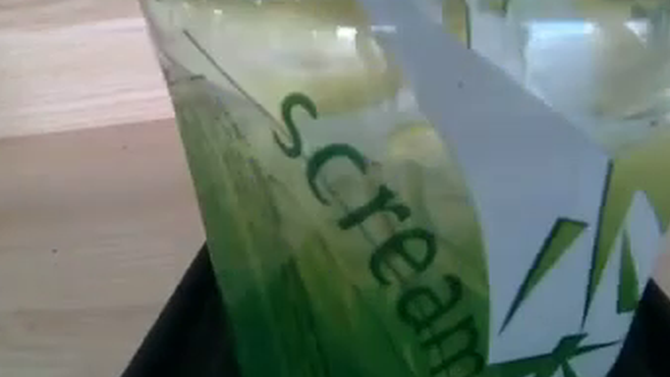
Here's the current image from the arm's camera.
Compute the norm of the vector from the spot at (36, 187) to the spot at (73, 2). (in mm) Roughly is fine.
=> About 122 millimeters.
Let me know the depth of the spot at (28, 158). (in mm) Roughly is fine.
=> About 449 millimeters.
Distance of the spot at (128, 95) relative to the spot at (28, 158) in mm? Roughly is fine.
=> About 79 millimeters.
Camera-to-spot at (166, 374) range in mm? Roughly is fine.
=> About 87 millimeters.
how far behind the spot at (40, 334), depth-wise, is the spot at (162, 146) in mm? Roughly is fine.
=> About 155 millimeters.
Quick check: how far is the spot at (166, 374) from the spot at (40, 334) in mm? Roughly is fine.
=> About 221 millimeters.
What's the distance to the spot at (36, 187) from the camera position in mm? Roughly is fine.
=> About 409 millimeters.
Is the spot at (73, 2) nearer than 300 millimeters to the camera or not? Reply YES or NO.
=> NO.
